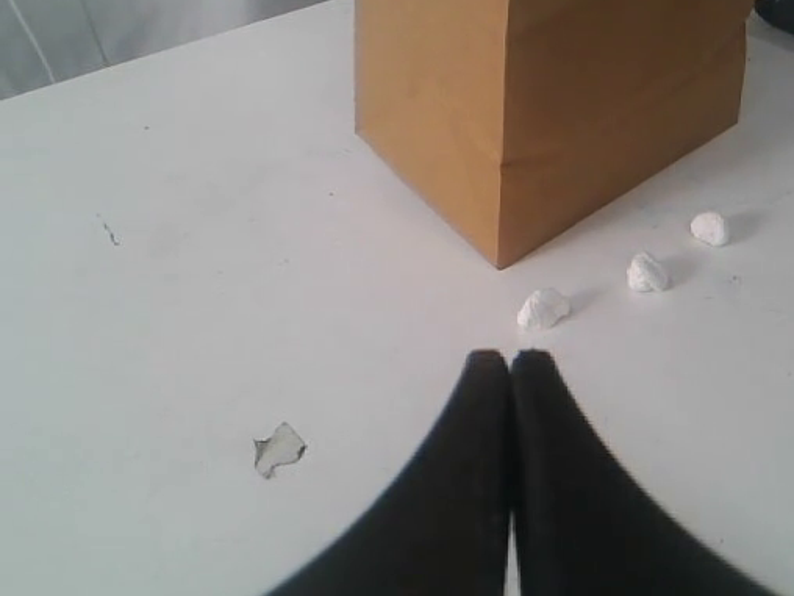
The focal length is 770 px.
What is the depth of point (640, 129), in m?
0.422
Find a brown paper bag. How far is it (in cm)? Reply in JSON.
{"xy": [554, 8], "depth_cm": 32.0}
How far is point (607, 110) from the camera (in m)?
0.390
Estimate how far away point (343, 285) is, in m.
0.401
